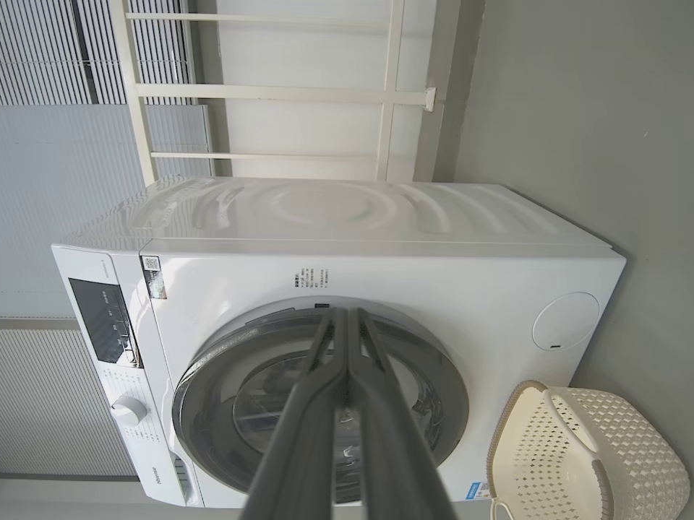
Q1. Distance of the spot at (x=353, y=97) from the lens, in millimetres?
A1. 1012

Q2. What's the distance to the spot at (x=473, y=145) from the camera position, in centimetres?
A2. 95.8

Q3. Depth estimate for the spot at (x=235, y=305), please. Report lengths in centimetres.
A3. 47.3

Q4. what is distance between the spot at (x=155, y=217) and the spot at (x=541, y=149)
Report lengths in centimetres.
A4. 70.9

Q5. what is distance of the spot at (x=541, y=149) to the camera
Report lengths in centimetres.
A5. 69.6

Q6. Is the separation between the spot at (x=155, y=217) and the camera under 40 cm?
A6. No.

